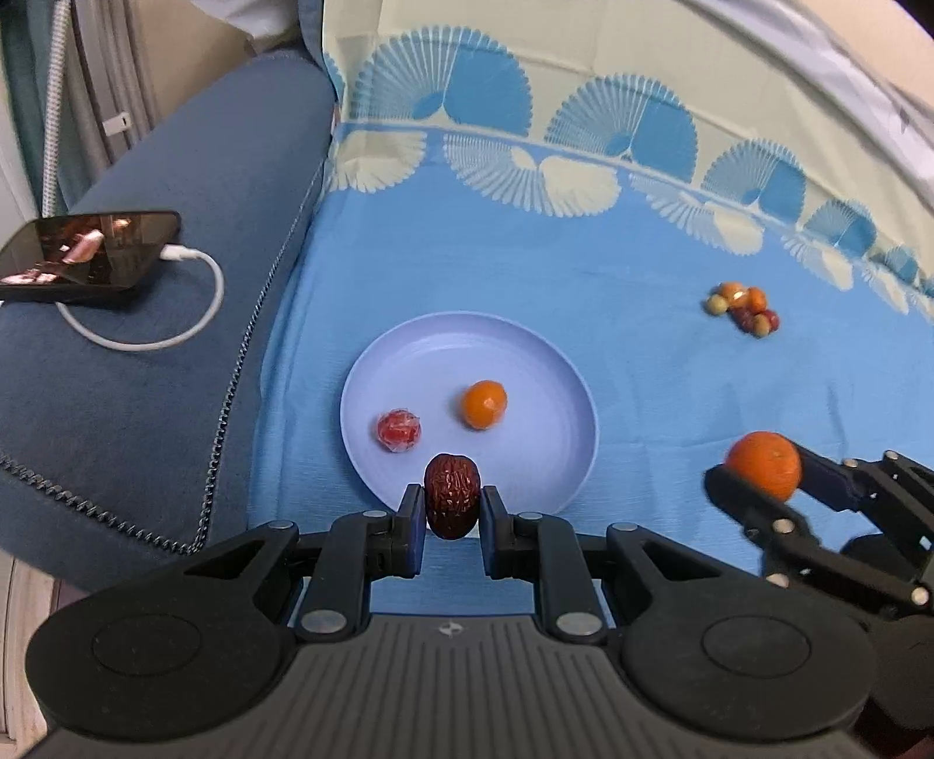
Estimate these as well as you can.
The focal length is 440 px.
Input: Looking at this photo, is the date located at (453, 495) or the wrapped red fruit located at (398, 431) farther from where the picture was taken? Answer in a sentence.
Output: When the date located at (453, 495) and the wrapped red fruit located at (398, 431) are compared by camera distance, the farther is the wrapped red fruit.
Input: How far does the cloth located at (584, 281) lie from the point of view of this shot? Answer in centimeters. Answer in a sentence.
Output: From the lens, the cloth located at (584, 281) is about 47.4 cm away.
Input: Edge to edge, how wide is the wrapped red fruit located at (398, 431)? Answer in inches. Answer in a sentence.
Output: The true width of the wrapped red fruit located at (398, 431) is 1.4 in.
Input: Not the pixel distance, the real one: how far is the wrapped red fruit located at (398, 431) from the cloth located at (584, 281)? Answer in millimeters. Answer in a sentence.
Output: A string stretched from the wrapped red fruit located at (398, 431) to the cloth located at (584, 281) would measure 293 mm.
